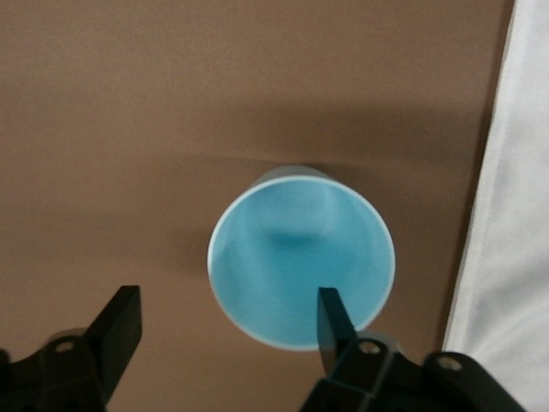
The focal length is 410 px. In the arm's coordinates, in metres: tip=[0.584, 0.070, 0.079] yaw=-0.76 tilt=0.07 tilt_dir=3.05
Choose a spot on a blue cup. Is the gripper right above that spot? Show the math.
Blue cup: pixel (299, 234)
Where the gripper would land: (230, 307)
Gap right in the picture ≈ 0.033 m
Gap up in the picture ≈ 0.009 m
Picture right, in the arm's axes = (cos(yaw), sin(yaw)) = (cos(-0.76), sin(-0.76)) = (0.725, -0.689)
Picture up, in the arm's axes = (-sin(yaw), cos(yaw)) = (0.689, 0.725)
Move = gap right * picture right + gap up * picture up = 0.033 * (0.725, -0.689) + 0.009 * (0.689, 0.725) = (0.030, -0.016) m
Target = tip + move = (0.584, 0.070) + (0.030, -0.016) = (0.614, 0.054) m
Length of the move = sqrt(0.030^2 + (-0.016)^2) = 0.034 m
Lined up (within 0.02 m)? 0.034 >= 0.02, so no
